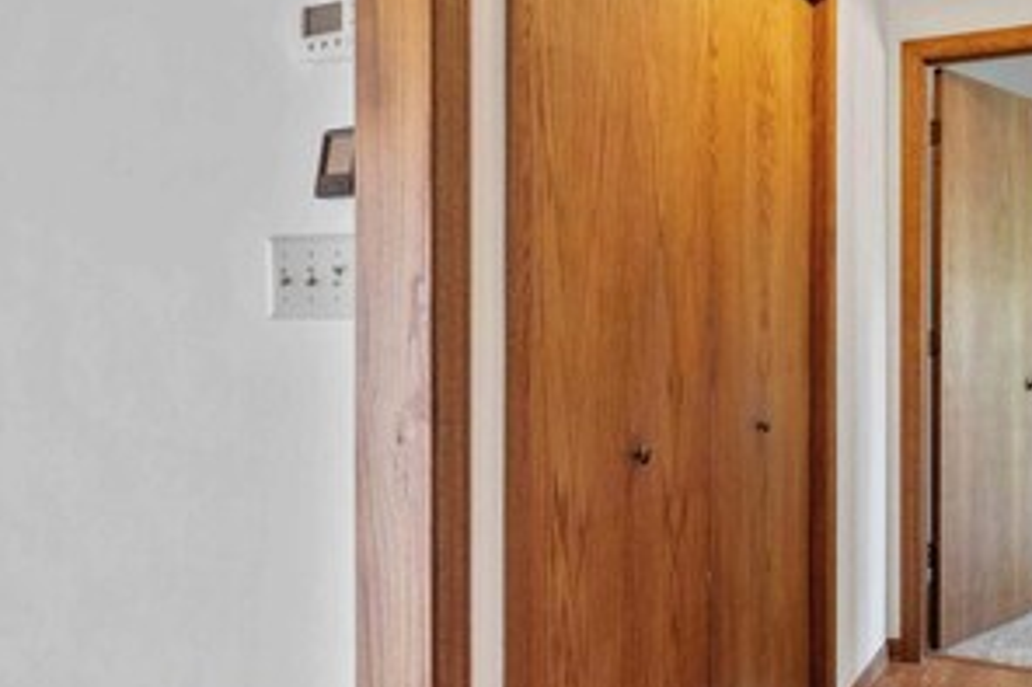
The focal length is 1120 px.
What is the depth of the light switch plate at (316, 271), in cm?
141.6
